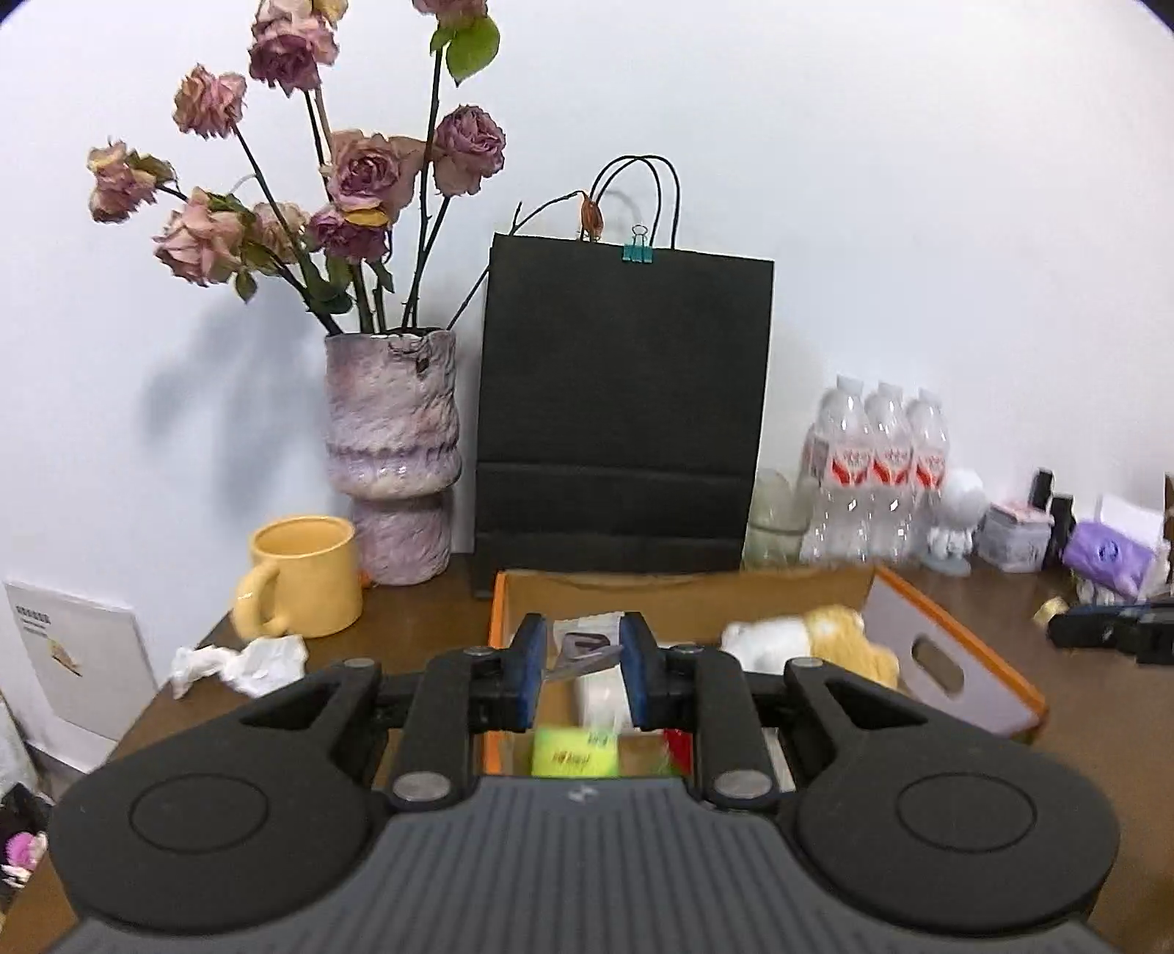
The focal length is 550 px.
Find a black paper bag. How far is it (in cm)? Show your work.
Position in the image: (621, 412)
Opposite edges: (476, 411), (760, 431)
Apparent span = √((760 − 476)² + (431 − 411)²) = 285 px
True span ≈ 25.5 cm
Distance from the camera = focal length × true span ÷ apparent span = 550 × 25.5 ÷ 285 = 49.2 cm
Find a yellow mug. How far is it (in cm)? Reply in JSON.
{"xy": [305, 577], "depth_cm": 39.2}
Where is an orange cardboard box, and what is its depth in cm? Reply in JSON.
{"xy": [954, 646], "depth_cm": 32.9}
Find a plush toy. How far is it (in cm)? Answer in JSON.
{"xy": [808, 639], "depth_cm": 36.6}
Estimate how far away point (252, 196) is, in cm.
47.4
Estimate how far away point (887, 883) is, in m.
0.038
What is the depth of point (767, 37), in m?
0.464
